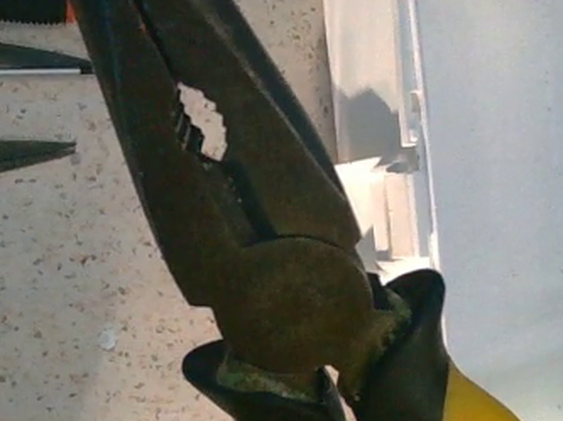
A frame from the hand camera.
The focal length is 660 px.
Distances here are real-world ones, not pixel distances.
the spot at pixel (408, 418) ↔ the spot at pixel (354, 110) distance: 21.2 centimeters
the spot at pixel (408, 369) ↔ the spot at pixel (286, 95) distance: 3.6 centimeters
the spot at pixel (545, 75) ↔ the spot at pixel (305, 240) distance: 32.2 centimeters
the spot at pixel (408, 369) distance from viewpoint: 7.9 centimeters
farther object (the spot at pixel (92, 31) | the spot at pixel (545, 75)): The spot at pixel (545, 75)
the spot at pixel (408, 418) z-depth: 8.1 centimeters
